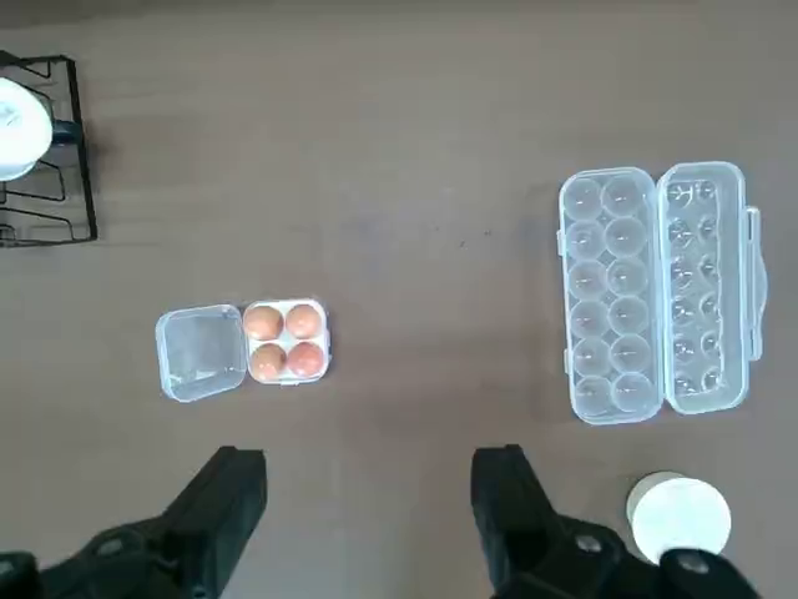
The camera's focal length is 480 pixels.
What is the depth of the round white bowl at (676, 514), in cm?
58.5
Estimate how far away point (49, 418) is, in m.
0.65
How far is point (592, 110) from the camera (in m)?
0.58
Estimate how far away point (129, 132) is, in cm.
60.9
